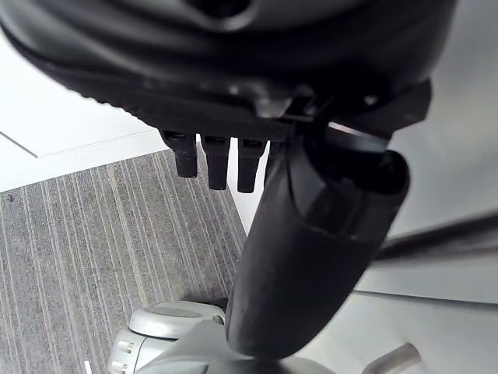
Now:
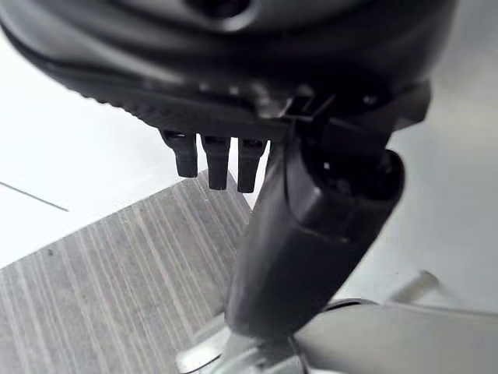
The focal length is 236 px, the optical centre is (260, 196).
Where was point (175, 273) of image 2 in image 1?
[140, 240]
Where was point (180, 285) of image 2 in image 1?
[142, 254]
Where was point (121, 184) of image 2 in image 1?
[99, 139]
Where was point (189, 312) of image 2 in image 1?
[147, 281]
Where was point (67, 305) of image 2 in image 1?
[19, 255]
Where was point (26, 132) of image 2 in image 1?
[5, 58]
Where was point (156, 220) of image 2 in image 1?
[130, 185]
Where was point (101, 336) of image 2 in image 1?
[50, 291]
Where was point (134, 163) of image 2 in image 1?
[115, 119]
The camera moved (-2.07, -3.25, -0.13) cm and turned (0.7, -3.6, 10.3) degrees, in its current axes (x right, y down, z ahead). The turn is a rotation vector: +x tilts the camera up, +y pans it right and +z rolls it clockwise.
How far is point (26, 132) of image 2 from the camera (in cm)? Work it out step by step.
Match in image 1: (5, 58)
Lens distortion: too large to triangulate
Depth by eye ≈ 38.3 cm
